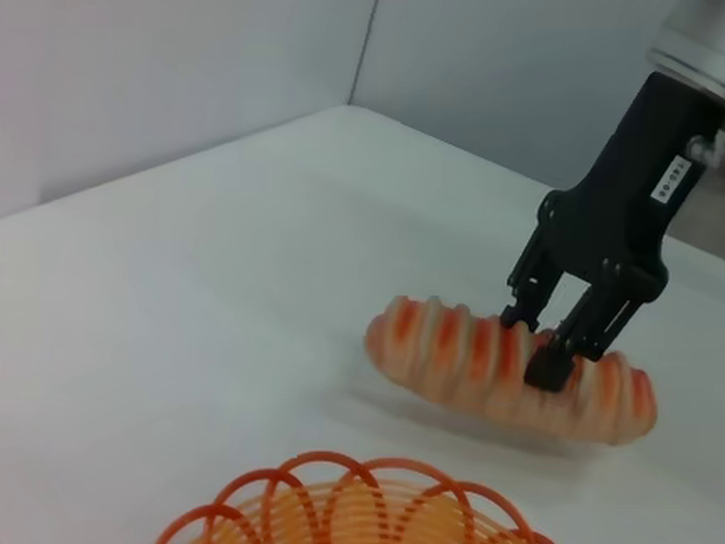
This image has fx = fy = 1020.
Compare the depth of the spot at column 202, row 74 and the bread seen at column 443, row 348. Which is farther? The spot at column 202, row 74
